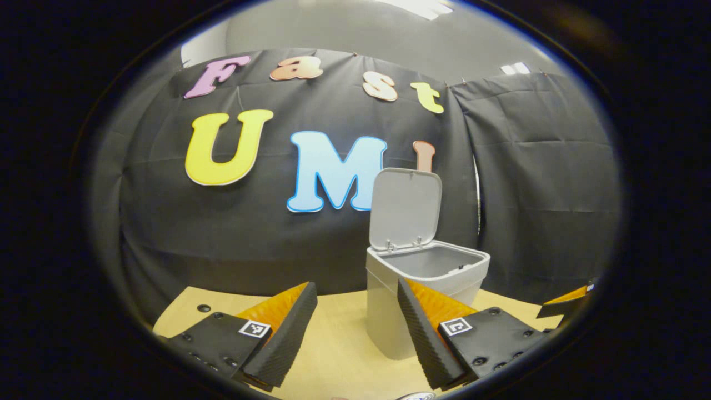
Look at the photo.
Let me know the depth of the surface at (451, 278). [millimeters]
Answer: 215 millimeters
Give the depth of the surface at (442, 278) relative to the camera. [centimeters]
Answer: 21.0 centimeters
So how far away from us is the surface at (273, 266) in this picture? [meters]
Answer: 0.530 meters
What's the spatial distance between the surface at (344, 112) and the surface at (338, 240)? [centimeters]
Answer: 57.2 centimeters
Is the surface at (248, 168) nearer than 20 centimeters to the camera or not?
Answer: no
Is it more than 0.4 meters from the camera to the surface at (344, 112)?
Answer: yes
